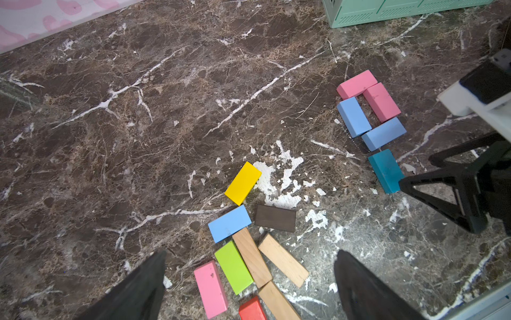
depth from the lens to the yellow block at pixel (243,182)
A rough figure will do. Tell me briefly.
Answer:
Estimated at 28 centimetres.
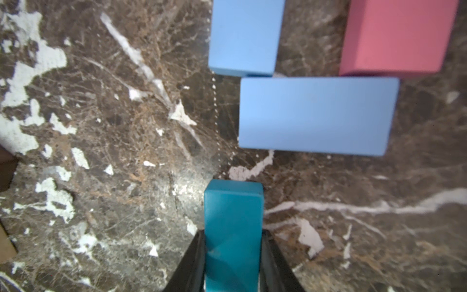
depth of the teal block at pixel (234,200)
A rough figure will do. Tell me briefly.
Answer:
Estimated at 8 centimetres.
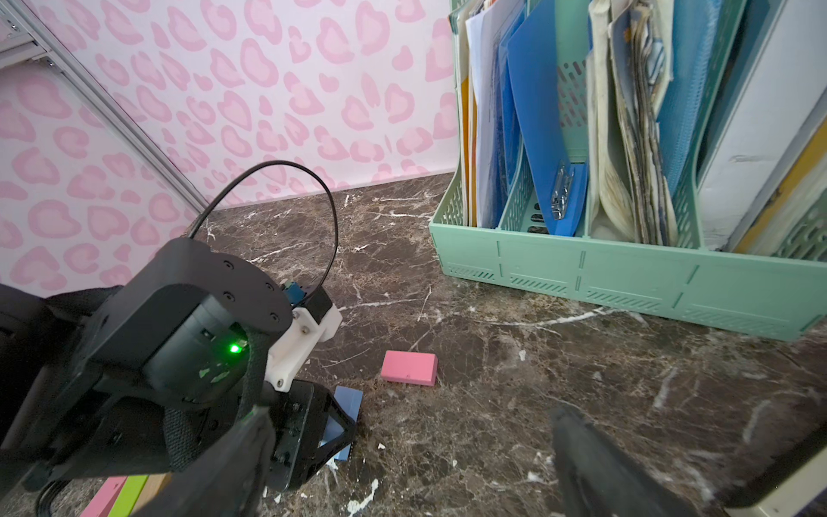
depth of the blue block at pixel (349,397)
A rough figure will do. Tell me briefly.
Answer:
Estimated at 33 centimetres.
